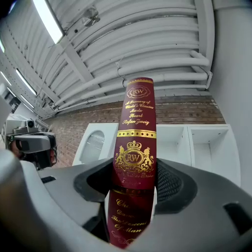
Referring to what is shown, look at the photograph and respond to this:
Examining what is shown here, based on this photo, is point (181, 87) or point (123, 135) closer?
point (123, 135)

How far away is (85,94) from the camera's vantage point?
121.6cm

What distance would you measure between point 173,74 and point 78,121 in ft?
5.768

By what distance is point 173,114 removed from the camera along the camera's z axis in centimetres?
69.6

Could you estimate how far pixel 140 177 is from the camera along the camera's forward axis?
6.7 centimetres

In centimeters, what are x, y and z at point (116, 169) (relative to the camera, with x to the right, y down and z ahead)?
(-1.1, 4.9, 7.6)

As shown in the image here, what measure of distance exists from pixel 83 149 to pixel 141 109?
1.825 feet

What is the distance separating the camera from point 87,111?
1452 mm

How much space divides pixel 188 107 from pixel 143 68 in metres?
0.660

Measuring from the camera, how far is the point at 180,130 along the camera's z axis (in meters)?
0.349

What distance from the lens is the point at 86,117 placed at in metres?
1.354

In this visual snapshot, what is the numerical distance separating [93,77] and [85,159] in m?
1.485

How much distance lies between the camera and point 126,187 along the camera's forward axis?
2.63 inches

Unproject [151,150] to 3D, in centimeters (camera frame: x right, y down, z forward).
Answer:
(2.8, 2.7, 7.6)

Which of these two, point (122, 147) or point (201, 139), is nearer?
point (122, 147)

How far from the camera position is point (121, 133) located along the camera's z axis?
8.9 centimetres

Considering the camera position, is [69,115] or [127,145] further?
[69,115]
